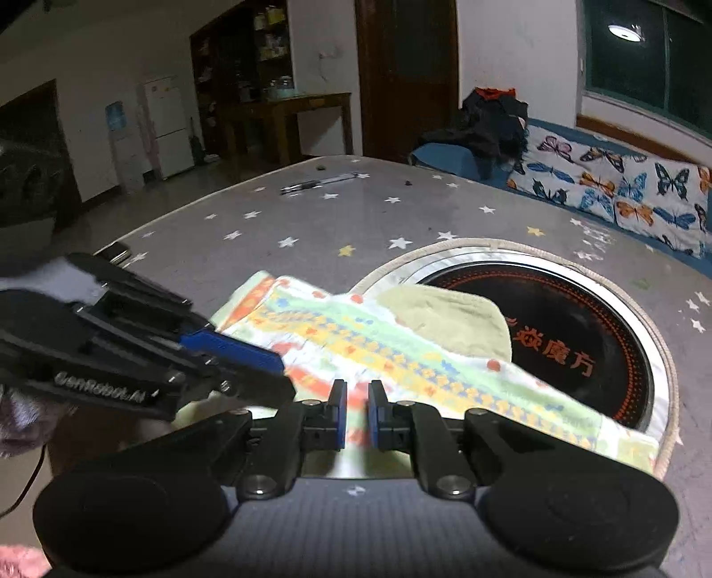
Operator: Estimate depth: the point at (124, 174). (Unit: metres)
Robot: 3.413 m.
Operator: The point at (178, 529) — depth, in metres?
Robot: 0.039 m.
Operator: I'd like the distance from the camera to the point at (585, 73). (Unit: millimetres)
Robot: 1553 mm.
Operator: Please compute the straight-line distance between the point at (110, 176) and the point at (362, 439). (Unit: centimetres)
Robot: 499.0 cm.
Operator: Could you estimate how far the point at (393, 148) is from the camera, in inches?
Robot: 97.0 in.
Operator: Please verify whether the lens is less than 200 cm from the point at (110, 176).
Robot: No.
